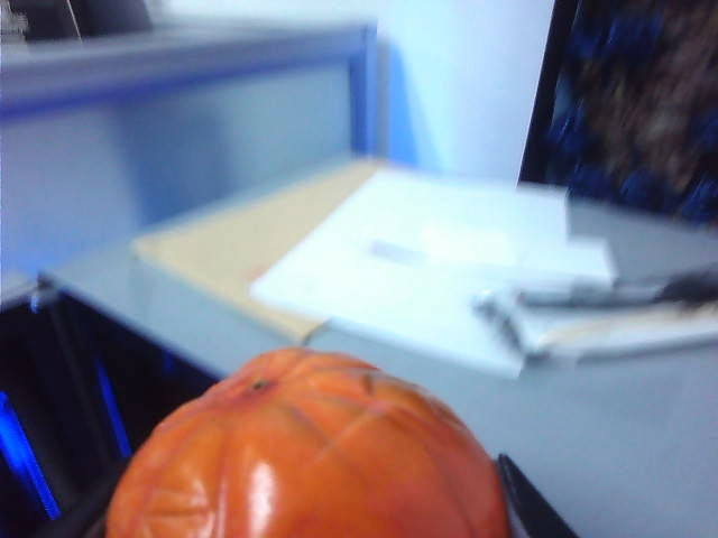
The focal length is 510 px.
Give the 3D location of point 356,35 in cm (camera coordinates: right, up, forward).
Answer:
(-1.3, 31.3, 69.0)

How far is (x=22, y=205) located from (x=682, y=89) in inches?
23.23

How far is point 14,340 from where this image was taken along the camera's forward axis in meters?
0.274

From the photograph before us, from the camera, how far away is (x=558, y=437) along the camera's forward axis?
0.598 feet

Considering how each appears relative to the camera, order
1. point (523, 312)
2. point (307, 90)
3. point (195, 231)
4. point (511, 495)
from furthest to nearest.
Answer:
point (307, 90) > point (195, 231) > point (523, 312) > point (511, 495)

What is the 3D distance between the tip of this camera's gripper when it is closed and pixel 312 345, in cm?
13.2

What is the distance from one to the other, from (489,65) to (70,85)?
0.501m

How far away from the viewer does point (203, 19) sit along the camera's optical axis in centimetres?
93.0

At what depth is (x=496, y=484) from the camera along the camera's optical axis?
8.6 cm

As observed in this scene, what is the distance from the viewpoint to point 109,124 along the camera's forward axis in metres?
0.461

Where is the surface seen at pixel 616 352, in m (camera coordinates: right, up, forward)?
(0.108, -0.037, 0.221)

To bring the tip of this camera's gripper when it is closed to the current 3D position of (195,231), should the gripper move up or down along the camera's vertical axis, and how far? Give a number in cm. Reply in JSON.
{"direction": "up", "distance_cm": 6.0}

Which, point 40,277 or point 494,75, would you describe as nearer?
point 40,277

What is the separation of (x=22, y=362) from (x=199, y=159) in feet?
1.042

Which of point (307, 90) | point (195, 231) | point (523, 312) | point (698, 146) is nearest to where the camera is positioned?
point (523, 312)

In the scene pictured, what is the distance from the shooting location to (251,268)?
28.5cm

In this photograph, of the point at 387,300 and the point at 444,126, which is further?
the point at 444,126

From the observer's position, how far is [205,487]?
0.228ft

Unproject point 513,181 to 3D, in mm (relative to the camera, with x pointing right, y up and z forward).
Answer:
(211, 123, 729)

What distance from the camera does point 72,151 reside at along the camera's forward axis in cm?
44.1

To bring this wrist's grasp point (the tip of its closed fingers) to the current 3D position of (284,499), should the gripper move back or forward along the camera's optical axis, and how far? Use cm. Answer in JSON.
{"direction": "back", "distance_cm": 3.0}

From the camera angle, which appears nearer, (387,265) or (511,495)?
(511,495)

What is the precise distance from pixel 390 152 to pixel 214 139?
1.138 feet

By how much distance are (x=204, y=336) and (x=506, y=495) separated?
17.5 cm

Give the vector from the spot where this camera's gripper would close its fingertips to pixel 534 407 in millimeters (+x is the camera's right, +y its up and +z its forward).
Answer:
(73, -16, 100)

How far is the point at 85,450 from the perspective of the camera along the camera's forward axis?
0.330 meters

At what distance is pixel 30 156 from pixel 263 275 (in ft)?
0.897
